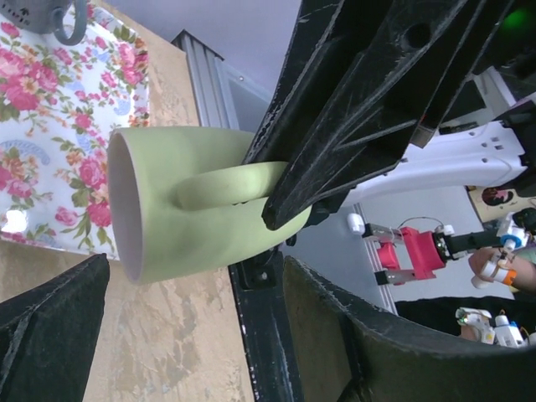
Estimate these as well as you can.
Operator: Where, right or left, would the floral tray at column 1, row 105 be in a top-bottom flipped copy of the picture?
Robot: left
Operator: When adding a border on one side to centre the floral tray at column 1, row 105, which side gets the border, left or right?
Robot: left
